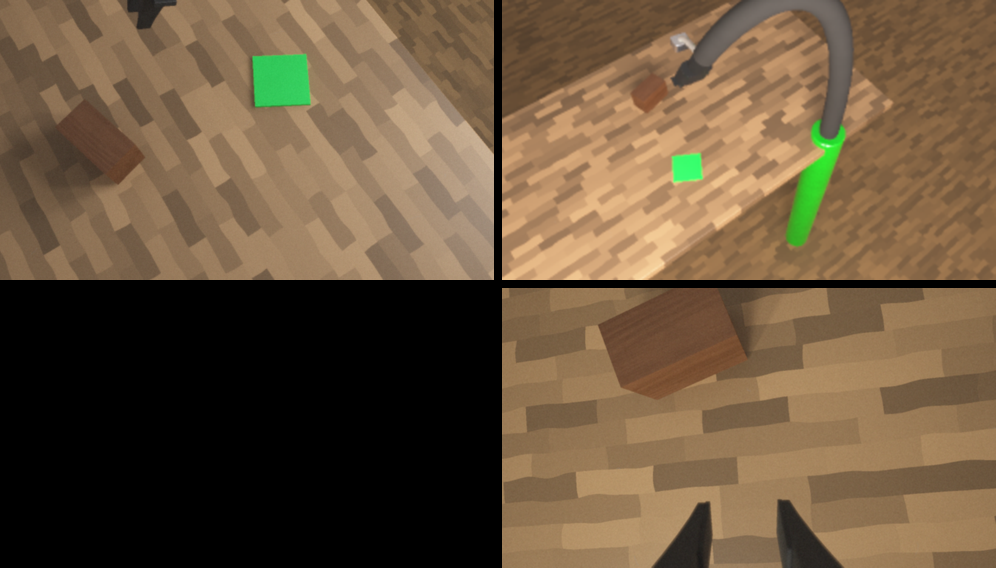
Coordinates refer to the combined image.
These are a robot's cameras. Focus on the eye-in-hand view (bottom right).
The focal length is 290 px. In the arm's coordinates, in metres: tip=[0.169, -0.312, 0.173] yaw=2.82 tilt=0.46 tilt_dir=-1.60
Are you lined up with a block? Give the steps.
Block: pixel (672, 342)
Spot straight below the gripper: (768, 475)
Error right in the picture ≈ -0.057 m
Error up in the picture ≈ 0.095 m
Picture right, in the arm's axes = (cos(yaw), sin(yaw)) = (cos(2.82), sin(2.82)) = (-0.949, 0.316)
Picture up, in the arm's axes = (-sin(yaw), cos(yaw)) = (-0.316, -0.949)
Move = error right · picture right + error up · picture up = -0.057 · (-0.949, 0.316) + 0.095 · (-0.316, -0.949) = (0.024, -0.108) m
Goal = tip + move = (0.169, -0.312) + (0.024, -0.108) = (0.193, -0.420) m
Distance to move = √(0.024² + (-0.108)²) = 0.111 m
Lined up (within 0.02 m)? 0.111 ≥ 0.02, so no
